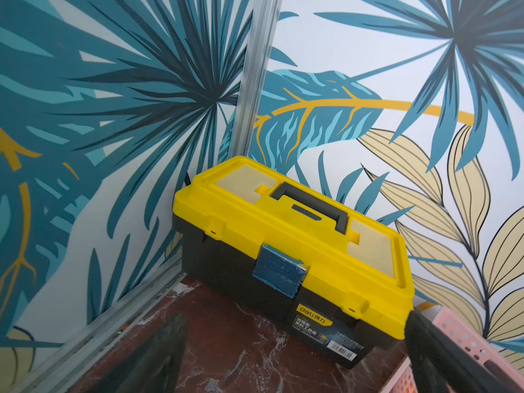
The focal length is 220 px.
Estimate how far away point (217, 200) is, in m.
0.30
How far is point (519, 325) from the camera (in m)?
0.46
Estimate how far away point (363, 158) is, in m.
0.44
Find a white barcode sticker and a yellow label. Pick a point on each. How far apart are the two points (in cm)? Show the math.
White barcode sticker: at (338, 348), depth ≈ 33.2 cm
Yellow label: at (303, 310), depth ≈ 32.7 cm
Gap in the image plane ≈ 7.8 cm
Depth gap = 33.2 - 32.7 = 0.5 cm
Distance = √(gap in the image plane² + depth gap²) = √(7.8² + 0.5²) = 7.8 cm
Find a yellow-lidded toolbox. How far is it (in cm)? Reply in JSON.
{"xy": [299, 257], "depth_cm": 28.8}
